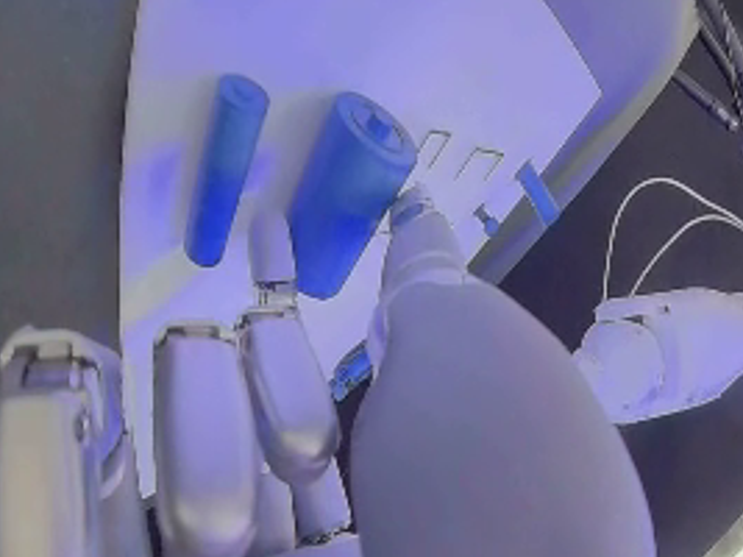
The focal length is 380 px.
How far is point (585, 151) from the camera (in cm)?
42.9
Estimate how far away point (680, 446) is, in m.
0.749
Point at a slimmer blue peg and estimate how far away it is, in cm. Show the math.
Position in the image: (226, 165)
Edges: (200, 266), (246, 79)
Apparent size = √((246 − 200)² + (266 − 79)²) = 193 px
Real size ≈ 4.9 cm
Depth = focal length × real size / apparent size = 380 × 4.9 / 193 = 9.6 cm
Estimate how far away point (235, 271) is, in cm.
15.5
